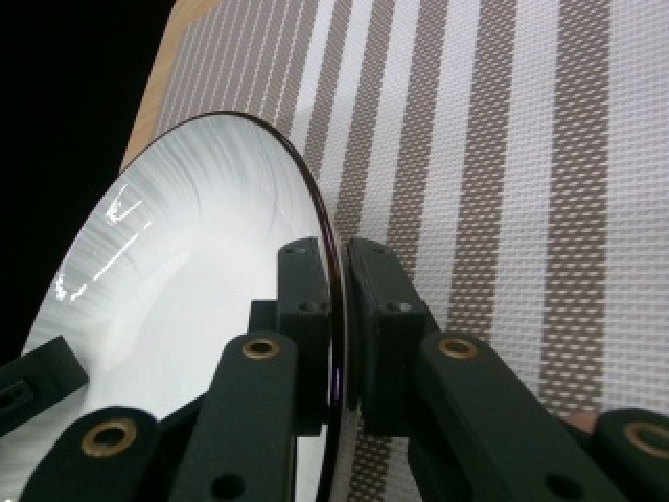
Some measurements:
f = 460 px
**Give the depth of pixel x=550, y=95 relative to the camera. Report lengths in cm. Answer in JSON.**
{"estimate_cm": 11.9}

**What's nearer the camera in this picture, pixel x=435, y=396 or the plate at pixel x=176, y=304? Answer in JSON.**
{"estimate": "pixel x=435, y=396"}

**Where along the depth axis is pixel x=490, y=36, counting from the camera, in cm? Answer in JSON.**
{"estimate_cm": 13.7}

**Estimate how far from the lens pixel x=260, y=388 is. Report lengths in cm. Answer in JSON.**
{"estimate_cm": 6.2}

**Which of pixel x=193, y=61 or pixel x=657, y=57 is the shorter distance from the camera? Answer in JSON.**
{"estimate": "pixel x=657, y=57"}

